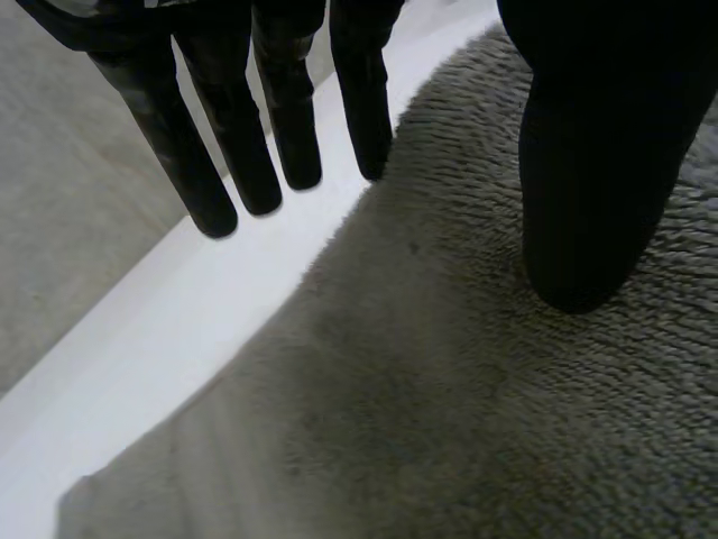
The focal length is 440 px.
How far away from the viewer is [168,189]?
571mm

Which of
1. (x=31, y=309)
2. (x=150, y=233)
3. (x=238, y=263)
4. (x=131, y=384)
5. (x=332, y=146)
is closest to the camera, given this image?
(x=131, y=384)

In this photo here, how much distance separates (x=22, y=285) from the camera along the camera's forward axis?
47.2 centimetres

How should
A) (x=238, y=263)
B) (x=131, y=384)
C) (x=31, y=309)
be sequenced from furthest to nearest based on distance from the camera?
(x=31, y=309), (x=238, y=263), (x=131, y=384)

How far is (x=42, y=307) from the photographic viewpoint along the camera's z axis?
0.484m

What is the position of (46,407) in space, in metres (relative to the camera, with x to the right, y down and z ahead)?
(-0.251, 0.107, 0.350)

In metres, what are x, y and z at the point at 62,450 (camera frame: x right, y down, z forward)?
(-0.185, 0.110, 0.271)

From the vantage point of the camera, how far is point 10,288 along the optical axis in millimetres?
465

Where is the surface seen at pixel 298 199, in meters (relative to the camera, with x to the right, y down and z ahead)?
(-0.049, -0.060, 0.356)

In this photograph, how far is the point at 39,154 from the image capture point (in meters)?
0.478

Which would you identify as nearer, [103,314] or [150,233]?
[103,314]

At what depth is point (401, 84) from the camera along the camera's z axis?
0.436m

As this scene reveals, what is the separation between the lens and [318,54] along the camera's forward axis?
2.368 ft

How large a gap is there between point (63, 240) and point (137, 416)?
1.138 feet

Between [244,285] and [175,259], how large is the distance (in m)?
0.188

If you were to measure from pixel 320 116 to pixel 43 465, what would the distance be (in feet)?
1.429

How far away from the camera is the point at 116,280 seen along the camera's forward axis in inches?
20.93

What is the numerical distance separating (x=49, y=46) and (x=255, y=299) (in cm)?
44.1

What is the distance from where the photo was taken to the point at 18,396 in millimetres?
425

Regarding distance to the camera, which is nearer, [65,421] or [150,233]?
[65,421]

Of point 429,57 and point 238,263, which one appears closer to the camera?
point 238,263

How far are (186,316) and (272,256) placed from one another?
0.252ft

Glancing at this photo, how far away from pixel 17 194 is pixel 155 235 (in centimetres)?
14.6
